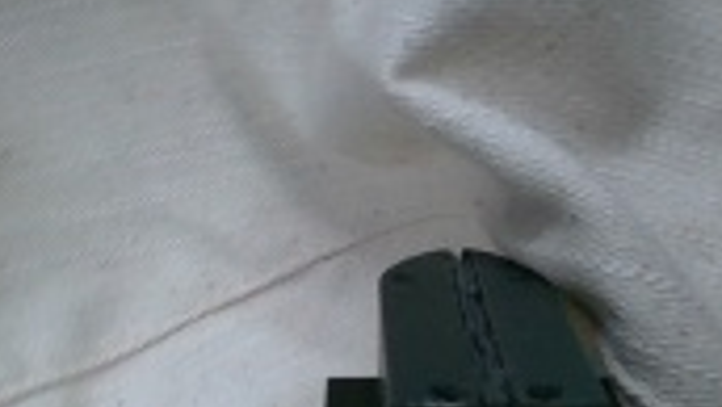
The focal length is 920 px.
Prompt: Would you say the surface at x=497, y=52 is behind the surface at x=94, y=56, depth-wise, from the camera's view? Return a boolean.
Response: false

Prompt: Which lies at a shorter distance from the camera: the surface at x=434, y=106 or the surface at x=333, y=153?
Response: the surface at x=434, y=106

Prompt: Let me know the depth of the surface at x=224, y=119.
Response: approximately 6 inches

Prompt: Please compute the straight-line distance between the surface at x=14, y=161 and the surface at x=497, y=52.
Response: approximately 4 inches

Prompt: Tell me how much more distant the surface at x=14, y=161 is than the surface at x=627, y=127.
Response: approximately 2 inches

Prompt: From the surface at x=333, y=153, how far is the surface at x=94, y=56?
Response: approximately 2 inches

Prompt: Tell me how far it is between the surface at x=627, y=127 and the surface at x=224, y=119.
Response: approximately 3 inches

